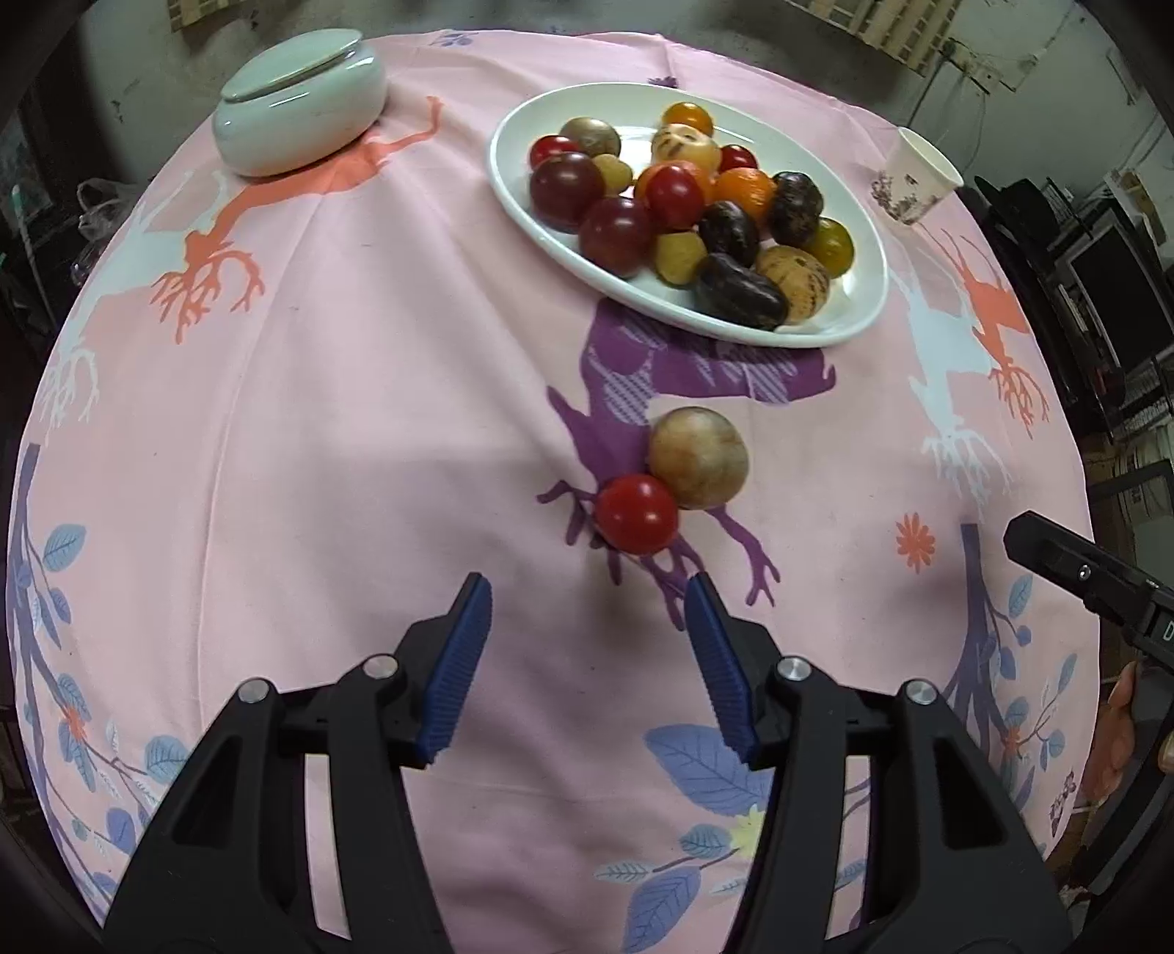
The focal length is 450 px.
- Were the wrist camera rolled upside down about its lens axis, would the paper cup at x=919, y=177 show up to the right or left of the red cherry tomato at x=633, y=508?
(1) right
(2) left
- 2
- Would pulling the paper cup at x=919, y=177 toward the red cherry tomato at x=633, y=508 mean dragging it to the left in the image?
(1) yes
(2) no
- 1
- If the photo is trimmed a little at a time from the bottom, which of the red cherry tomato at x=633, y=508 or the paper cup at x=919, y=177 gets cut off first?
(1) the red cherry tomato
(2) the paper cup
- 1
